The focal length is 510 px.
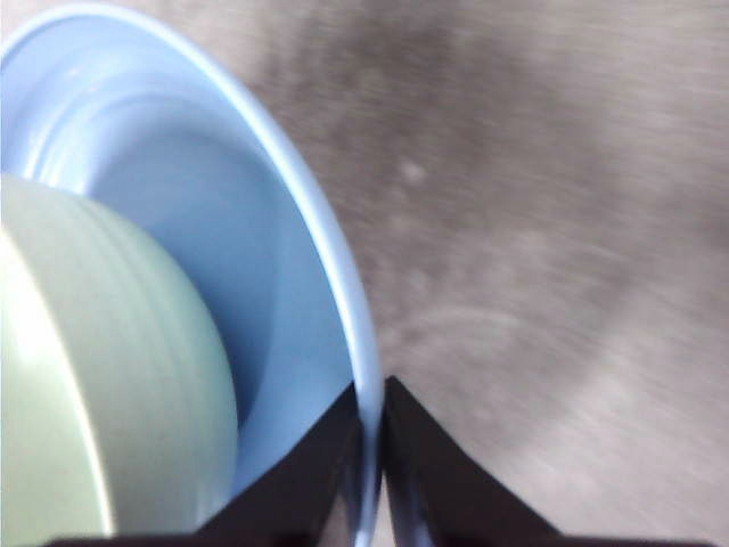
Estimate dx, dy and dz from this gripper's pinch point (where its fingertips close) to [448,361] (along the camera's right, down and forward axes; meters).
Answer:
(0.027, 0.004, 0.067)

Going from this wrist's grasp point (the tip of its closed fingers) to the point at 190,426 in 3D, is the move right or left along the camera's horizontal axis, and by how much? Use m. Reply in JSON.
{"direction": "left", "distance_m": 0.040}

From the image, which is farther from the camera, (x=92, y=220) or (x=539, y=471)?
(x=539, y=471)

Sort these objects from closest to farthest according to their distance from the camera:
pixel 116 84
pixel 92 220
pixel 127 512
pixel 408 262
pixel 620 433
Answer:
1. pixel 127 512
2. pixel 92 220
3. pixel 116 84
4. pixel 620 433
5. pixel 408 262

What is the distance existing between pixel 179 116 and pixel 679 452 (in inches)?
6.85

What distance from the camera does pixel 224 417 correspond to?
0.125 m

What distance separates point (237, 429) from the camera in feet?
0.443

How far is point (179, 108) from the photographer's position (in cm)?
13.6

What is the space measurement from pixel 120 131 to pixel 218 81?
0.200 ft

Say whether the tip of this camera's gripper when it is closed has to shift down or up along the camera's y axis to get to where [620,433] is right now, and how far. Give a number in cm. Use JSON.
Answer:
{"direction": "down", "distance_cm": 2.2}

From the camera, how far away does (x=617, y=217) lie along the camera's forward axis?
0.533 feet

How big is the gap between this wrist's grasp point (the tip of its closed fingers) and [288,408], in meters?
0.028

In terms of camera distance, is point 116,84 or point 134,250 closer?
point 134,250

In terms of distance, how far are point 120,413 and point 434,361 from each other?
0.394ft

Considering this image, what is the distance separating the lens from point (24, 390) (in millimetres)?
167

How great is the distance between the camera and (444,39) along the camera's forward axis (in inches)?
7.46

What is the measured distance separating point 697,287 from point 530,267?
4.9cm

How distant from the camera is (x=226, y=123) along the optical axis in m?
0.129

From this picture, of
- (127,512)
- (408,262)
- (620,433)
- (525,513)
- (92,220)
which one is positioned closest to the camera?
(525,513)

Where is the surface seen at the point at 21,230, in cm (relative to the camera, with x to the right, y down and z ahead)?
(-6.7, -0.8, 9.7)

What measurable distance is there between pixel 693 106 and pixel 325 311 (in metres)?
0.124

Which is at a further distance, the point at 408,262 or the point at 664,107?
the point at 408,262

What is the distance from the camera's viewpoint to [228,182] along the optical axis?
0.137m

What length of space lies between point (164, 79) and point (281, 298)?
0.210 ft

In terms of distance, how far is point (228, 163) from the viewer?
0.135 metres

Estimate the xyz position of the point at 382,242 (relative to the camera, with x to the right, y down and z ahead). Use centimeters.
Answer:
(0.3, -1.2, 20.1)

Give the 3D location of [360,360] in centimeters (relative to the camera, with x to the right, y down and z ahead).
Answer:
(-0.3, 1.7, 10.0)
